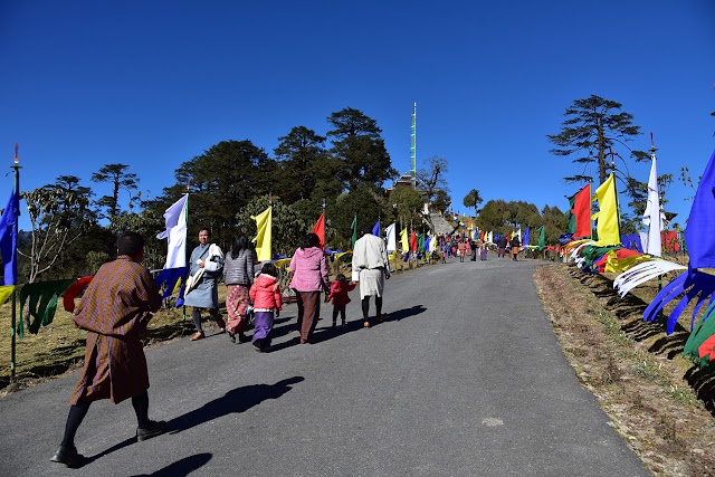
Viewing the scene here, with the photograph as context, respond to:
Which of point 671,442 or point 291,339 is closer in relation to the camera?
point 671,442

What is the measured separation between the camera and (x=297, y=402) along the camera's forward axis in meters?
4.27

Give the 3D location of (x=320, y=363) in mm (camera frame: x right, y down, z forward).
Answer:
(-481, 1607, 5586)

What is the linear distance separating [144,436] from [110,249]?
1822 inches

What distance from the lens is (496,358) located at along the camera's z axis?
5.65 meters

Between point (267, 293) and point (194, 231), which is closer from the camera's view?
point (267, 293)

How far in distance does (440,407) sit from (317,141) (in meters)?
60.3

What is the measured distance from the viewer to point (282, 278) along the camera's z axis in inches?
647

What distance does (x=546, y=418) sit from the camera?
384 cm

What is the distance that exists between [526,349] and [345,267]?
1968cm

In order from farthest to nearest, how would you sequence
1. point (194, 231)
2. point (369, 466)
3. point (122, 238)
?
point (194, 231)
point (122, 238)
point (369, 466)

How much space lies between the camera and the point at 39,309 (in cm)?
576

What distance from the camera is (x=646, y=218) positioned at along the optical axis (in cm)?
687

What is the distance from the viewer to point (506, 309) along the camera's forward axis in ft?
29.3

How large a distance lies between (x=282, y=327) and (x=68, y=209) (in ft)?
26.1

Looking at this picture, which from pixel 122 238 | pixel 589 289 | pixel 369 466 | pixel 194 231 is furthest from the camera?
pixel 194 231

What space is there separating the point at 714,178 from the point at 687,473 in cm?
244

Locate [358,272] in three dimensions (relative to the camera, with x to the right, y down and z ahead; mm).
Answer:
(10, 624, 8102)

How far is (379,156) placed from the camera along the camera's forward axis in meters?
60.0

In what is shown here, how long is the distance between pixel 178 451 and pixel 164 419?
29.5 inches

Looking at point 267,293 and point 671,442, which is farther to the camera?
point 267,293

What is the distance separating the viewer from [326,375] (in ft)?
16.6

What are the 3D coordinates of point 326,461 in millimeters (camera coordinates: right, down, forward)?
(-221, 1605, 3125)
